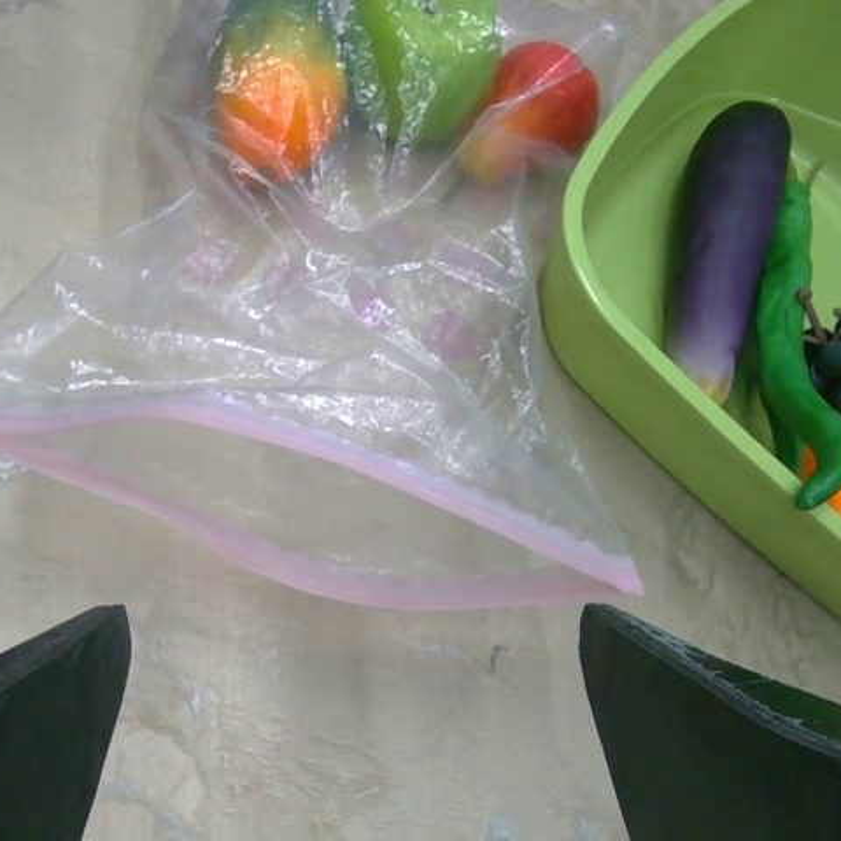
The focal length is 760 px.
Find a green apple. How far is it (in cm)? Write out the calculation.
Position in the image: (419, 42)
Edges: (351, 71), (496, 71)
Size in pixels = 496 - 351 = 145 px
True size ≈ 6.9 cm
Distance = focal length × true size / size in pixels = 760 × 6.9 / 145 = 36.2 cm
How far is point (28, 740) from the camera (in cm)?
9.9
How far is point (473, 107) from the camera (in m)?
0.36
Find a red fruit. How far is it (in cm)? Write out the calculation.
Position in the image: (538, 121)
Edges: (507, 180), (570, 49)
Size in pixels = √((570 - 507)² + (180 - 49)²) = 145 px
True size ≈ 6.8 cm
Distance = focal length × true size / size in pixels = 760 × 6.8 / 145 = 35.6 cm
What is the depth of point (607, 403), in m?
0.35
